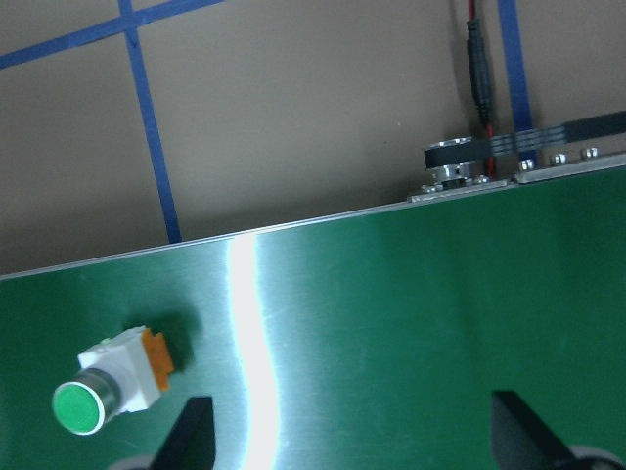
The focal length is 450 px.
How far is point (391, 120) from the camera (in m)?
0.292
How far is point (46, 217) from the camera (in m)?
0.356
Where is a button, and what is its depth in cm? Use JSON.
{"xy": [112, 377], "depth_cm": 24.1}
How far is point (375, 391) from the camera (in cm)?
24.7
